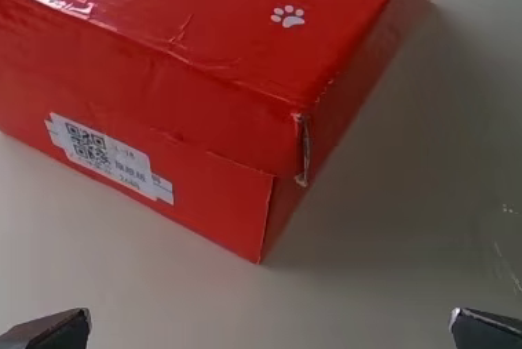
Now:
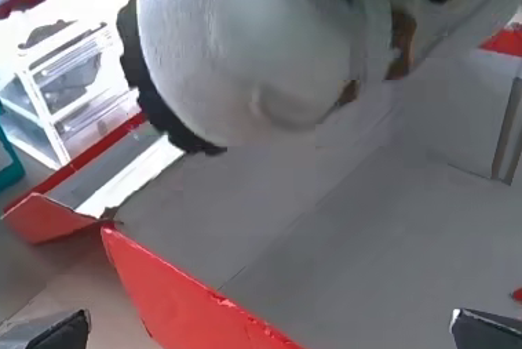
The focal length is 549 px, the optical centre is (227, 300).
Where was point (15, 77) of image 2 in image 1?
out of view
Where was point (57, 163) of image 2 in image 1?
out of view
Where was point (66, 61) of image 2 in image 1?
out of view
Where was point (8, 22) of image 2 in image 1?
out of view
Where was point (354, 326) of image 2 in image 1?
hidden
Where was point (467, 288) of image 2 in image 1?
hidden
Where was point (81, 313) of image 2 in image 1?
on the gripper
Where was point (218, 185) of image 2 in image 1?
out of view
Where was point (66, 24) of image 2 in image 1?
out of view
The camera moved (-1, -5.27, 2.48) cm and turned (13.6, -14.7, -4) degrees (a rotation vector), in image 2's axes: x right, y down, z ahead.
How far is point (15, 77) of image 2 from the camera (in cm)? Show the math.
Match in image 1: out of view, so can't triangulate
Depth ≈ 33.0 cm
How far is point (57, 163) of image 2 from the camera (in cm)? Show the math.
Match in image 1: out of view, so can't triangulate
Depth ≈ 37.6 cm
